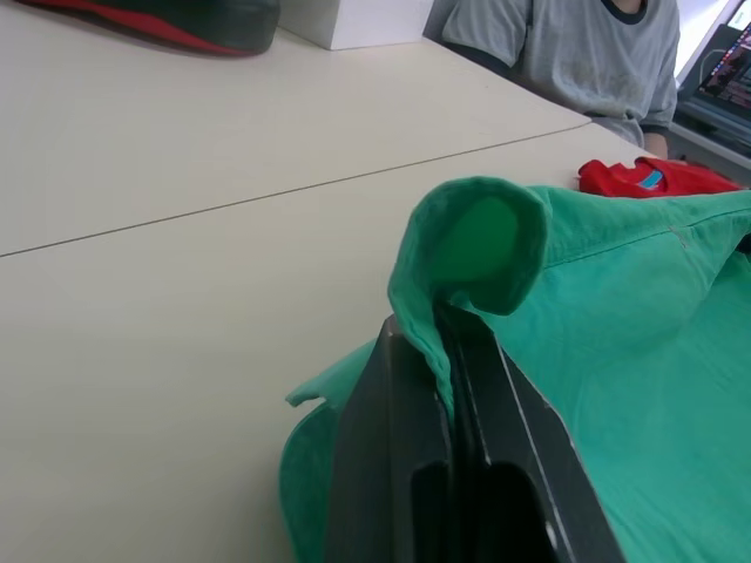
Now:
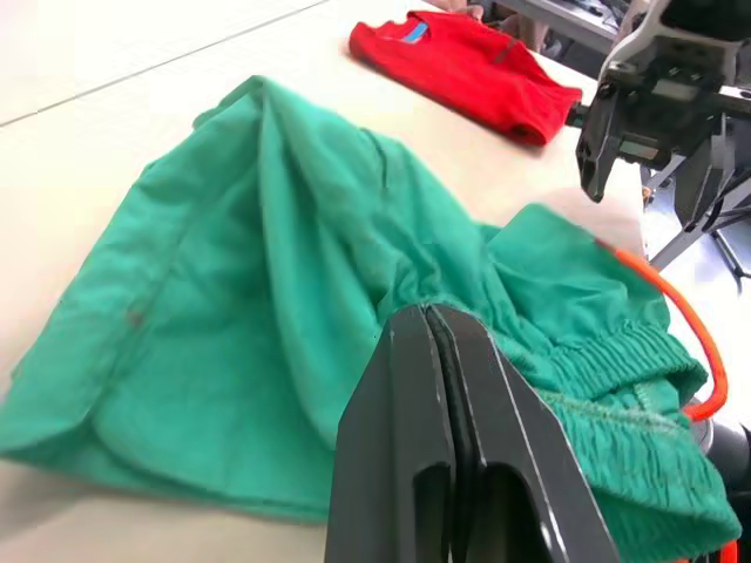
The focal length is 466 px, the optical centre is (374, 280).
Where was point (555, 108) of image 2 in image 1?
out of view
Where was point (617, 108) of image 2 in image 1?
out of view
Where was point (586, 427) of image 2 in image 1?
out of view
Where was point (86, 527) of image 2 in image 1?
out of view
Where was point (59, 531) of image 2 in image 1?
out of view
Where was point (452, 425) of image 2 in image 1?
on the gripper
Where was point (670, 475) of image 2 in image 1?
out of view
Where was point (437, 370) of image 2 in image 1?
on the gripper
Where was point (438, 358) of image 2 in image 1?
on the gripper
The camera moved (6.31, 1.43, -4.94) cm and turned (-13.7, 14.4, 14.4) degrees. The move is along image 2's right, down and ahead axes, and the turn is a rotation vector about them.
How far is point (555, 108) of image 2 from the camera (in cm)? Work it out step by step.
In image 1: out of view, so can't triangulate
Depth ≈ 46.7 cm
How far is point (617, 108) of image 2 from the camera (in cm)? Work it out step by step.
In image 1: out of view, so can't triangulate
Depth ≈ 24.1 cm
